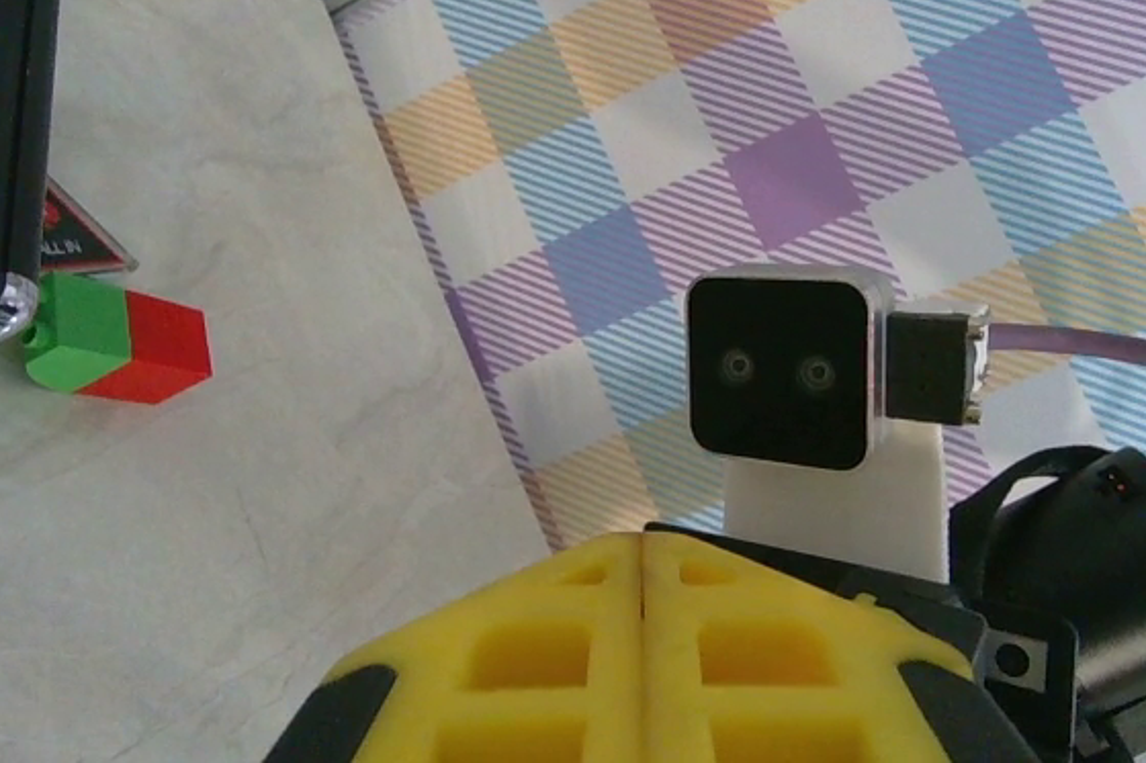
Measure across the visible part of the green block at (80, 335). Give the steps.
Physical span ≈ 4.4 cm
Edge pixels: (69, 392), (91, 280)
Span in pixels = √((91 − 69)² + (392 − 280)²) = 114 px
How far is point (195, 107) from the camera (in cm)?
46.0
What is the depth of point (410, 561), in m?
0.463
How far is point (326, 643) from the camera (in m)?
0.374
